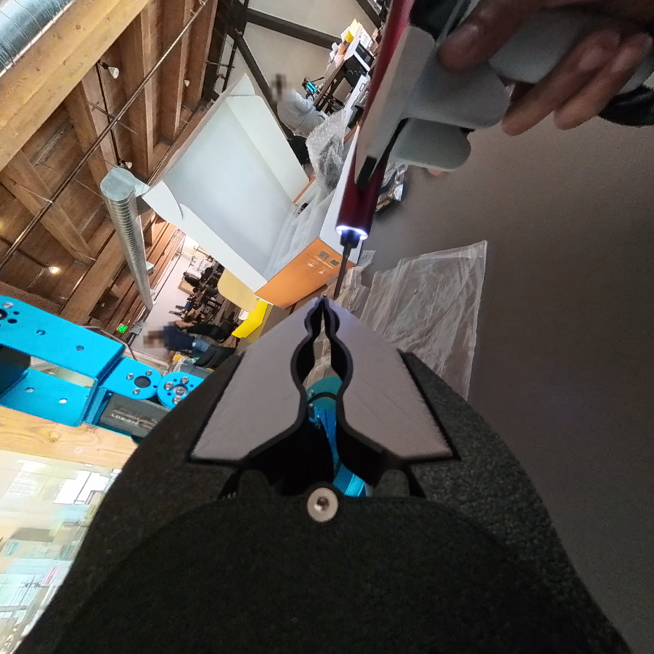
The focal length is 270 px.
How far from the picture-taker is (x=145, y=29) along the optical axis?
3482 mm

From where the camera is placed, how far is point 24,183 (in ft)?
9.654

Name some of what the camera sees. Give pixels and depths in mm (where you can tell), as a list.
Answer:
- screwdriver (354, 208): 149 mm
- tiny metal screw (324, 295)
- open orange-and-white box (247, 198): 659 mm

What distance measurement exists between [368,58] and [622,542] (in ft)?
18.517

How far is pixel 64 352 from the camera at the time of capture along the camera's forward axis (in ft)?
0.454

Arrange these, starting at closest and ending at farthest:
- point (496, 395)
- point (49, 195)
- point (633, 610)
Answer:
point (633, 610)
point (496, 395)
point (49, 195)

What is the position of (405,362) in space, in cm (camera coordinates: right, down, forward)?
(2.6, 1.2, 9.2)

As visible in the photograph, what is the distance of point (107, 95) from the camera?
4.002 m

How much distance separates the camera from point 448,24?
0.122m

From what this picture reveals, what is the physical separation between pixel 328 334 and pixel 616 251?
0.217m

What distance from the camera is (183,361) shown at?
11.375 ft

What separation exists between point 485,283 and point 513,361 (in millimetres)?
84

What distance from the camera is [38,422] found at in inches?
75.93

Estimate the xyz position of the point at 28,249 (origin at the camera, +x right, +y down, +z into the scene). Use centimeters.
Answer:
(-458.5, -118.9, 420.9)

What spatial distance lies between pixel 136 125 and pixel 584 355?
7022mm

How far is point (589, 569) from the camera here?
0.455ft

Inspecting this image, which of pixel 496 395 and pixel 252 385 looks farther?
pixel 496 395

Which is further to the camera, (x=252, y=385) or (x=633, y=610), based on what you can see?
(x=633, y=610)
